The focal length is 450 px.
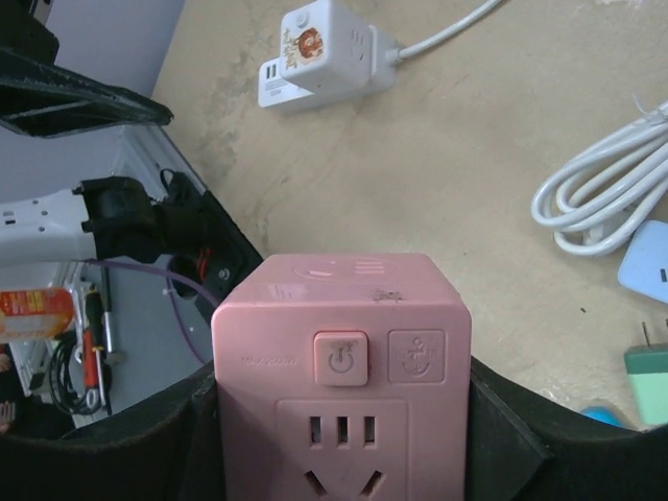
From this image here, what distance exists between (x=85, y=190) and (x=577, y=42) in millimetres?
479

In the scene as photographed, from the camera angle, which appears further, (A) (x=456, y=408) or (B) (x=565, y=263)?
(B) (x=565, y=263)

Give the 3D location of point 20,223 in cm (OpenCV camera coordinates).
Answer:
(-30.6, -2.6, 45.3)

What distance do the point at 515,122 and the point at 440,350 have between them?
0.298m

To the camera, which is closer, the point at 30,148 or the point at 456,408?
the point at 456,408

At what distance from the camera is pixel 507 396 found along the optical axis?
86mm

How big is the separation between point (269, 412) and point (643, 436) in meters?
0.073

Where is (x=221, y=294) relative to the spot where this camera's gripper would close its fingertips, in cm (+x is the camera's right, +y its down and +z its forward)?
(-14.3, 2.7, 42.1)

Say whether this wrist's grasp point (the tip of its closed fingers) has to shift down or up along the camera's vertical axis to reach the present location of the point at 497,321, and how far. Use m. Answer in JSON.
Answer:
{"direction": "down", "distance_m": 0.028}

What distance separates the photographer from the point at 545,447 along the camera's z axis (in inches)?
2.44

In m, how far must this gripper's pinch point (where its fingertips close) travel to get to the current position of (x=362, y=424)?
0.051

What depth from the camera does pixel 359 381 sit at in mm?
94

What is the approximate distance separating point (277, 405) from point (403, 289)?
3.8 centimetres

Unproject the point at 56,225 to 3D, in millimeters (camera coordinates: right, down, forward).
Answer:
(-278, -24, 464)

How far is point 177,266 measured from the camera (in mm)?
613

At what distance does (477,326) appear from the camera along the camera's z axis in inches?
14.23

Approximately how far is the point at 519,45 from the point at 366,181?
0.172 meters

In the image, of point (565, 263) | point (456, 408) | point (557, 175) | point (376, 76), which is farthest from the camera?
point (376, 76)

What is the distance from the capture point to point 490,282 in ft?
1.164

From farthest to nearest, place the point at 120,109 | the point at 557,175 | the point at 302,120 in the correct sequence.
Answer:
the point at 302,120 → the point at 557,175 → the point at 120,109

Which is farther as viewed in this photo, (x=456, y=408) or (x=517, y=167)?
(x=517, y=167)

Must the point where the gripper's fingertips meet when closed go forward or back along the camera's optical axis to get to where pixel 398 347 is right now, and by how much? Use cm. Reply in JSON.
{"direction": "back", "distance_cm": 5.2}

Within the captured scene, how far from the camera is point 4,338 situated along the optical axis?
776 mm

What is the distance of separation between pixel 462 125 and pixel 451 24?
8.7cm

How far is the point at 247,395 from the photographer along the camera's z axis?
0.321 feet

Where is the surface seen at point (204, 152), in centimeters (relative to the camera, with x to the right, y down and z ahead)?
(-17.5, -13.1, 62.1)

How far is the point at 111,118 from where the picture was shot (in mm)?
247
